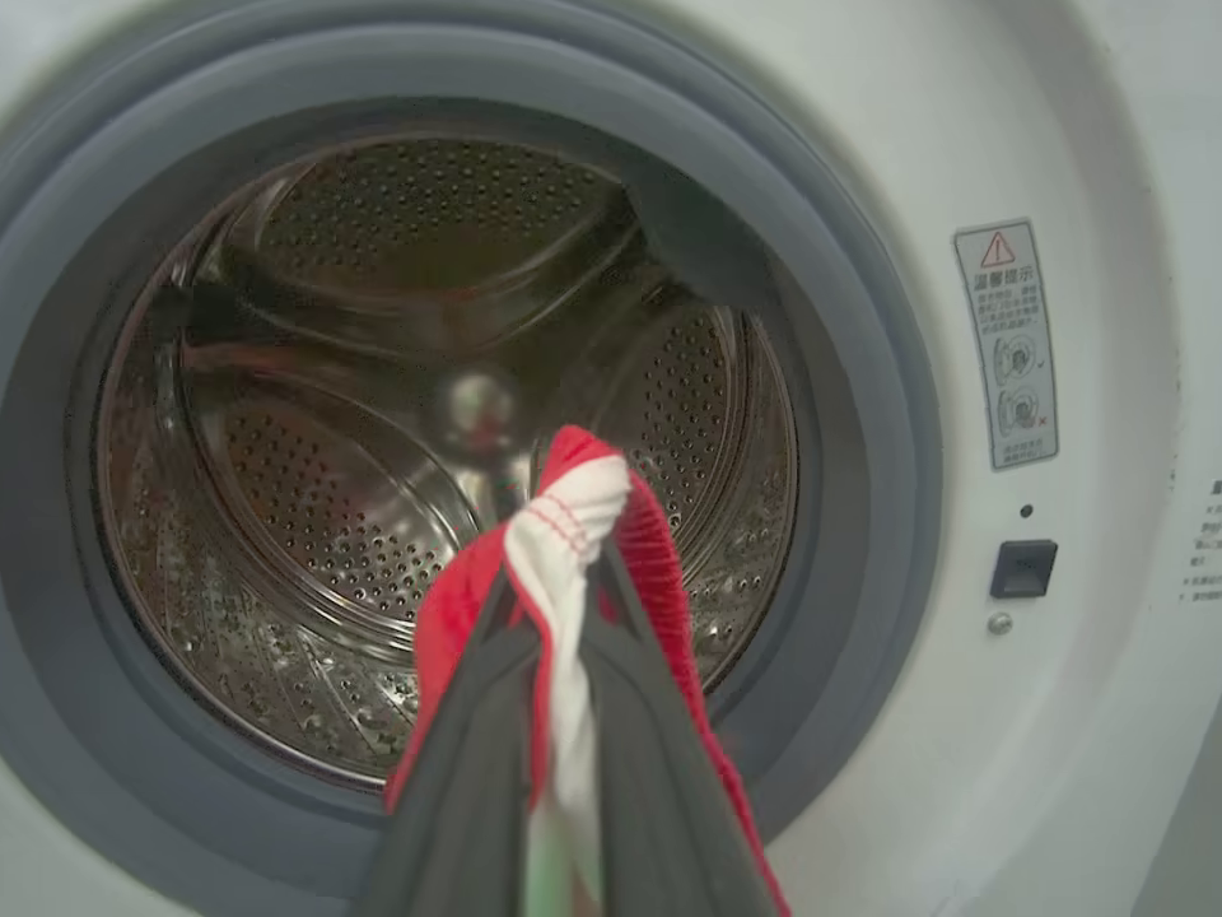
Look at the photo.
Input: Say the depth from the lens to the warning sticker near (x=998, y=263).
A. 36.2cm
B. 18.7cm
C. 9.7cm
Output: B
